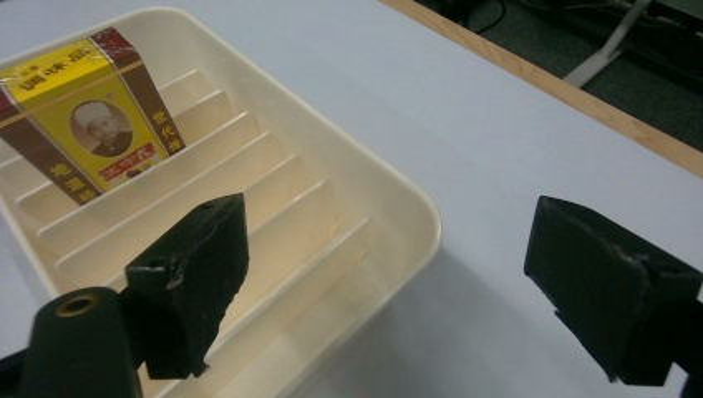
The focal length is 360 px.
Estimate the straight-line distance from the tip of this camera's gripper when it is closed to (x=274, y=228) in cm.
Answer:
9.0

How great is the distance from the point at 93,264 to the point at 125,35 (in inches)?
5.54

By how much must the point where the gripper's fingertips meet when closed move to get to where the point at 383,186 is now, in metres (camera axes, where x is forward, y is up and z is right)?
(0.058, 0.012, 0.007)

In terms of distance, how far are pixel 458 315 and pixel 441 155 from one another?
130 mm

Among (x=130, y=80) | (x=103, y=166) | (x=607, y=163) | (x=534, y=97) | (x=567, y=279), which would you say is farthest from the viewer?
(x=534, y=97)

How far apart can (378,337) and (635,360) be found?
6.32 inches

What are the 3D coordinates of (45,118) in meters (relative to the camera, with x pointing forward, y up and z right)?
(0.141, 0.031, -0.120)

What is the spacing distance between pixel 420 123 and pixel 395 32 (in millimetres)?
136

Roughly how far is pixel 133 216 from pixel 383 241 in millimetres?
127

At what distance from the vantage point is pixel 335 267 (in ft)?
0.649

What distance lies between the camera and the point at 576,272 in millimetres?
77

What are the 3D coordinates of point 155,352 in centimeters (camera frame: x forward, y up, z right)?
(6.6, -2.9, -3.6)

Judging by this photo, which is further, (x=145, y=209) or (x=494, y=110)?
(x=494, y=110)

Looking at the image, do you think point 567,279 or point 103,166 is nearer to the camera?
point 567,279

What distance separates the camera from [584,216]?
7.8cm

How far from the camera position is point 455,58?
0.366 metres

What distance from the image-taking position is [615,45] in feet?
4.432

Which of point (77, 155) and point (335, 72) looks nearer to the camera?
point (77, 155)

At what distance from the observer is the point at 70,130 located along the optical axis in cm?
15.1

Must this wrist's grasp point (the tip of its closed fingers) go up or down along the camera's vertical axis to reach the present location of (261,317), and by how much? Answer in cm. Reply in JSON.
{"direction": "down", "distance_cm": 4.8}

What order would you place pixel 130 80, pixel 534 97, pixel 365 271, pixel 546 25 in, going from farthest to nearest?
1. pixel 546 25
2. pixel 534 97
3. pixel 365 271
4. pixel 130 80

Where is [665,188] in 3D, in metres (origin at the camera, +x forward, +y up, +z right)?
(0.288, 0.008, 0.253)

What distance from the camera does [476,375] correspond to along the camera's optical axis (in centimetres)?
20.4

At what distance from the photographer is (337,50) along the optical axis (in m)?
0.363

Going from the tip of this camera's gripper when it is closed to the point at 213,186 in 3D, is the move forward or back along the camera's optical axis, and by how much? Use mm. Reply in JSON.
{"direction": "forward", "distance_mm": 88}

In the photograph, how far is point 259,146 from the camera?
0.208 metres

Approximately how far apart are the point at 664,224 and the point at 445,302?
0.186 m
